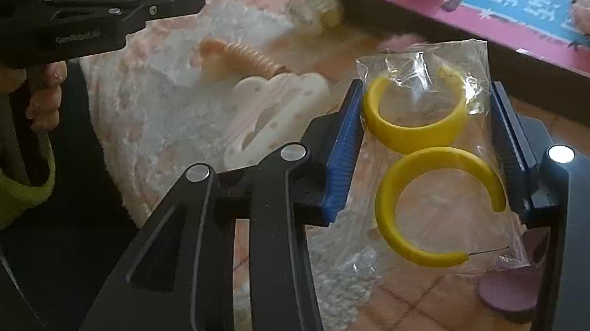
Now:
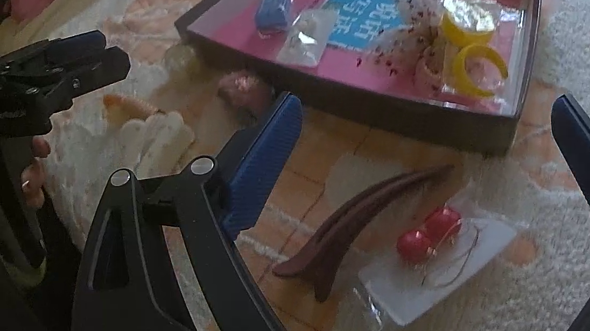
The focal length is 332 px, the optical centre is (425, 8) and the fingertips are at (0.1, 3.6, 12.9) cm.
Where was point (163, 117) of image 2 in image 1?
[297, 79]
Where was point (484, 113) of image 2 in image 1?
out of view
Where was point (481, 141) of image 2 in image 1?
out of view
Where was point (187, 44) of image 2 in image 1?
out of view
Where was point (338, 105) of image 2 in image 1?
[533, 86]
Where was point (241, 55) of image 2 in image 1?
[411, 15]
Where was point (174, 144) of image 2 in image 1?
[309, 114]
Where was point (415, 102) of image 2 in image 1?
out of view
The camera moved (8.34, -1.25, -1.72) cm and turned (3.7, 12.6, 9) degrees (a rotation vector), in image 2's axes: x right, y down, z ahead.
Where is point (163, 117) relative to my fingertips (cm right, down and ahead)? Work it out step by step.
Same point in image 1: (297, 79)
Lens distortion: too large to triangulate
Estimated depth ≈ 16.9 cm
Right of the camera ≈ -18.5 cm
Down from the camera ≈ 7.7 cm
From the fingertips = (right, down, depth) - fingertips = (-18.5, 7.7, 16.9) - (0.1, 3.6, 12.9) = (-18.6, 4.1, 4.0) cm
Between the fingers? no
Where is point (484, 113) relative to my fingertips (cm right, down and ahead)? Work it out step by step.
Same point in image 1: out of view, so can't triangulate
Estimated depth ≈ 16.4 cm
Right of the camera ≈ 3.1 cm
Down from the camera ≈ 5.4 cm
From the fingertips = (right, down, depth) - fingertips = (3.1, 5.4, 16.4) - (0.1, 3.6, 12.9) = (3.0, 1.8, 3.5) cm
Between the fingers? no
